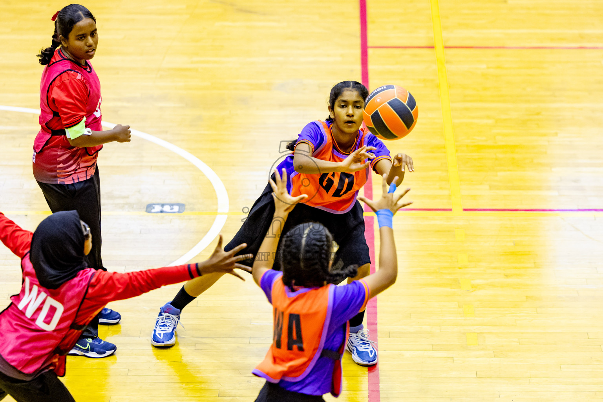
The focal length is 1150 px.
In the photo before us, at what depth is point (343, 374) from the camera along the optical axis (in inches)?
304

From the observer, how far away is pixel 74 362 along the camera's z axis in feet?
25.8

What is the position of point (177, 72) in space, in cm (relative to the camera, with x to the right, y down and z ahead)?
(-153, -159, 1420)

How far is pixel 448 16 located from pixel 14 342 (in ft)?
38.8

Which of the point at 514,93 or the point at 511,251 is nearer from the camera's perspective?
the point at 511,251

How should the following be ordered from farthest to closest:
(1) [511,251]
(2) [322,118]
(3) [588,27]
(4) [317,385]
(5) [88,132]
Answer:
(3) [588,27], (2) [322,118], (1) [511,251], (5) [88,132], (4) [317,385]

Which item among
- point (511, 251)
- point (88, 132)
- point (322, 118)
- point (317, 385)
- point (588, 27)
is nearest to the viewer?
point (317, 385)

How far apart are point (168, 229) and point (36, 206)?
137 cm

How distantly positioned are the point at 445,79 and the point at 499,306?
18.5ft

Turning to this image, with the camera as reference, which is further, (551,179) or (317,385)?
(551,179)

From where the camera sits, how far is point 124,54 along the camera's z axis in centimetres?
1473

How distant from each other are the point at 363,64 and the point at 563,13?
3.63 metres

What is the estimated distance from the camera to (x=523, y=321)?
28.0 ft

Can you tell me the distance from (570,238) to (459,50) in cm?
534

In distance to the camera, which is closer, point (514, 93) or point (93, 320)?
point (93, 320)

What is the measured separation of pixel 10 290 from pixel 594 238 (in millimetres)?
4954

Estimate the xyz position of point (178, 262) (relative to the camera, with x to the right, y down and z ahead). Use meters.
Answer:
(-1.02, 0.51, 9.56)

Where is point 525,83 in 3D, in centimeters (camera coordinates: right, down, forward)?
(267, -140, 1377)

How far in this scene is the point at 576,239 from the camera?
32.9ft

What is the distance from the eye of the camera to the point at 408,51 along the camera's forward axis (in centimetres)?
1480

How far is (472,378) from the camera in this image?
768 cm

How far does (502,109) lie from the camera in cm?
1302

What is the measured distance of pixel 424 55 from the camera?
48.1 feet
